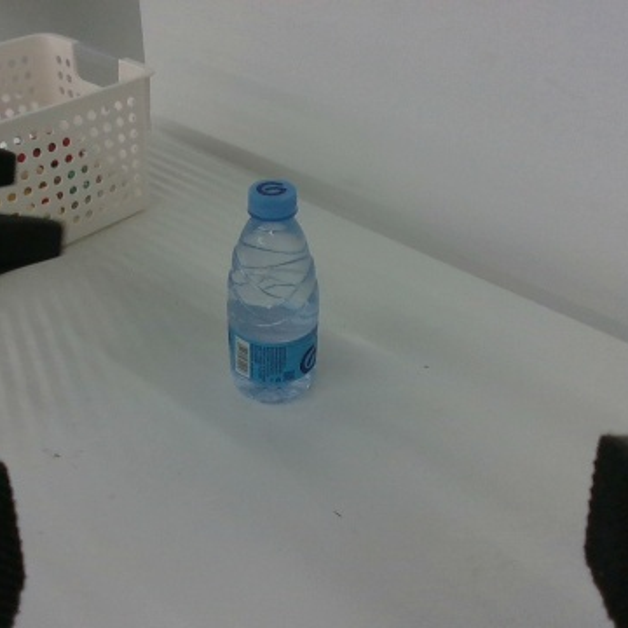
> Report fingertip-to-bottle range.
Roughly 40.8 centimetres.
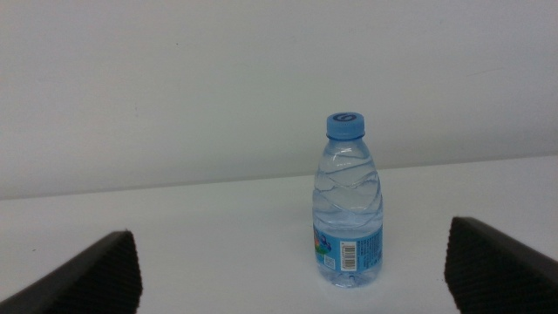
> Report fingertip-to-blue cap range.
Roughly 20.6 centimetres.
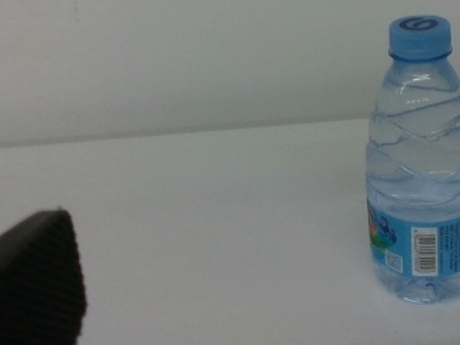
> Report fingertip-to-bottle range.
Roughly 21.9 centimetres.
